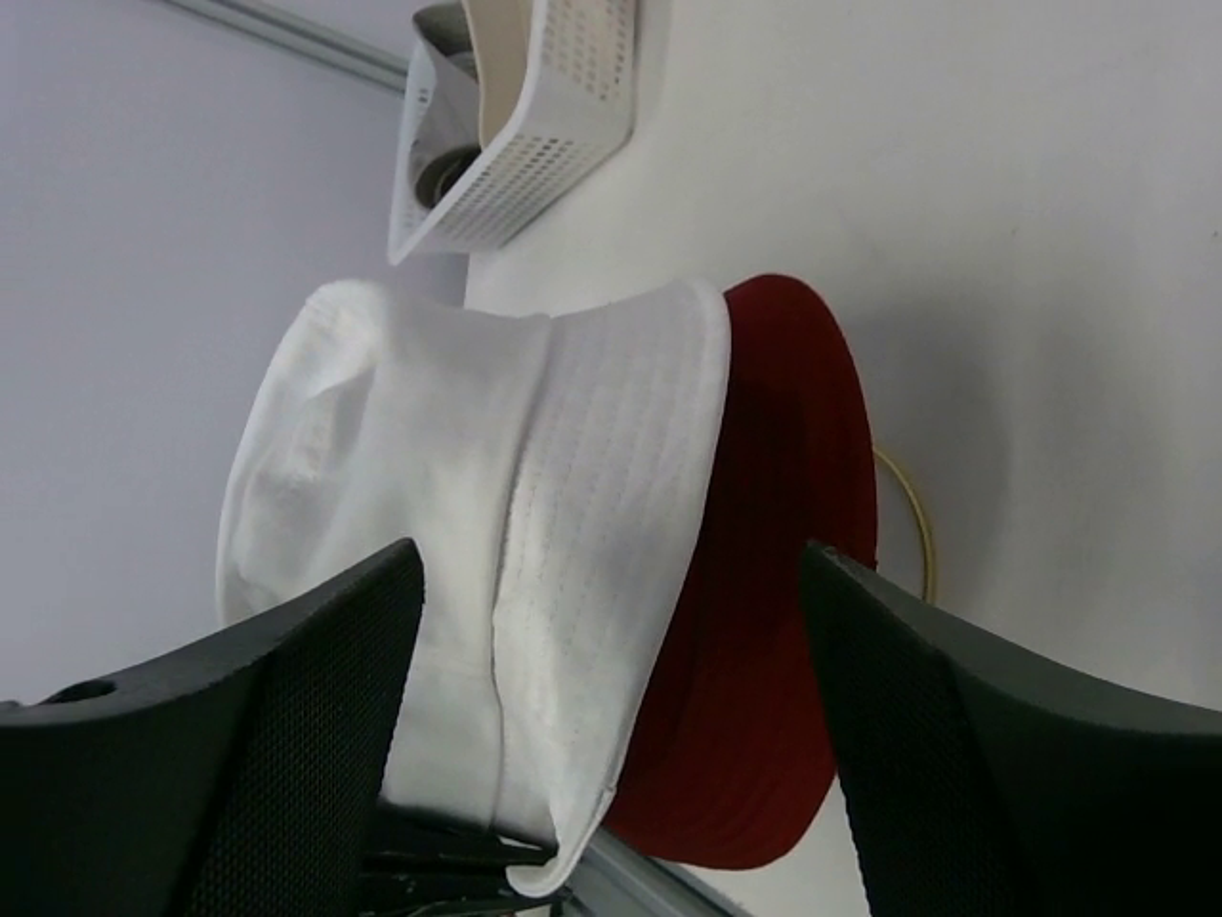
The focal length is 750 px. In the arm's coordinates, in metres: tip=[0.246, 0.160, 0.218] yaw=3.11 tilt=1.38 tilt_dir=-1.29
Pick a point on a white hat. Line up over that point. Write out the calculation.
White hat: pixel (537, 447)
Spot straight below the gripper: (1113, 608)
Gap right in the picture ≈ -0.037 m
Gap up in the picture ≈ 0.032 m
Picture right, in the arm's axes = (cos(yaw), sin(yaw)) = (cos(3.11), sin(3.11)) = (-1.000, 0.032)
Picture up, in the arm's axes = (-sin(yaw), cos(yaw)) = (-0.032, -1.000)
Move = gap right * picture right + gap up * picture up = -0.037 * (-1.000, 0.032) + 0.032 * (-0.032, -1.000) = (0.036, -0.033) m
Target = tip + move = (0.246, 0.160) + (0.036, -0.033) = (0.282, 0.127) m
Length of the move = sqrt(0.036^2 + (-0.033)^2) = 0.049 m
Lined up to begin with (within 0.02 m)? 0.049 >= 0.02, so no
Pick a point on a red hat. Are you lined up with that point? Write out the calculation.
Red hat: pixel (728, 768)
Spot straight below the gripper: (1113, 608)
Gap right in the picture ≈ -0.057 m
Gap up in the picture ≈ -0.048 m
Picture right, in the arm's axes = (cos(yaw), sin(yaw)) = (cos(3.11), sin(3.11)) = (-1.000, 0.032)
Picture up, in the arm's axes = (-sin(yaw), cos(yaw)) = (-0.032, -1.000)
Move = gap right * picture right + gap up * picture up = -0.057 * (-1.000, 0.032) + (-0.048) * (-0.032, -1.000) = (0.059, 0.046) m
Target = tip + move = (0.246, 0.160) + (0.059, 0.046) = (0.305, 0.206) m
Length of the move = sqrt(0.059^2 + 0.046^2) = 0.075 m
Lined up (within 0.02 m)? 0.075 >= 0.02, so no
